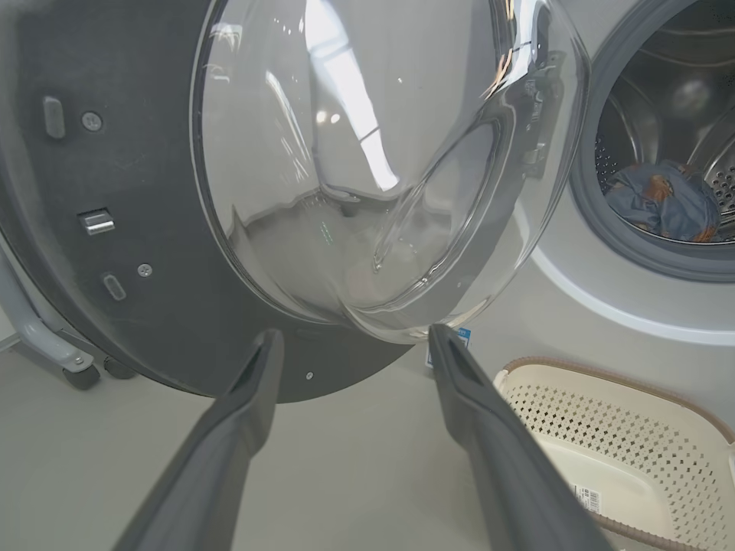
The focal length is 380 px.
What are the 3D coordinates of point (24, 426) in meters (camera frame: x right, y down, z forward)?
(-0.461, 0.203, 0.454)

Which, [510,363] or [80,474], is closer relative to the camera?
[80,474]

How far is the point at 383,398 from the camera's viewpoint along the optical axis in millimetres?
594

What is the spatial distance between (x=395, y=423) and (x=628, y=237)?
0.402 metres

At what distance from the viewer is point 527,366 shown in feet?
1.931

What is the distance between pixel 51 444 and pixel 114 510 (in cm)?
13.6

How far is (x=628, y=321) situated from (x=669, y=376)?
112 millimetres

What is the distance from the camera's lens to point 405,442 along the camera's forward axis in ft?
1.770

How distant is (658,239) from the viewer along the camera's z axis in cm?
45.8

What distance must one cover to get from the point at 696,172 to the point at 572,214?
0.778 ft

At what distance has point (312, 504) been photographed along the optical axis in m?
0.448

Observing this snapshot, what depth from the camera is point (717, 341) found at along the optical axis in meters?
0.472

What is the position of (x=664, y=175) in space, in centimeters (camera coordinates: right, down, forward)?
(42.4, -14.3, 54.4)

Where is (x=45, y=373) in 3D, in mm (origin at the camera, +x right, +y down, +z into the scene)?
(-486, 147, 521)

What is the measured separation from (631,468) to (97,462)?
29.12 inches

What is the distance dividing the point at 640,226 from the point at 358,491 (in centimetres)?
48.8

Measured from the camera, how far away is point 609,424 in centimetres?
53.3

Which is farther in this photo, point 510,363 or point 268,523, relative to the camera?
point 510,363

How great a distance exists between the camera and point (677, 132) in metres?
0.576

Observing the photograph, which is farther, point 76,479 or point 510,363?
point 510,363

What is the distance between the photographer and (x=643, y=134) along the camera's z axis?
57.0cm
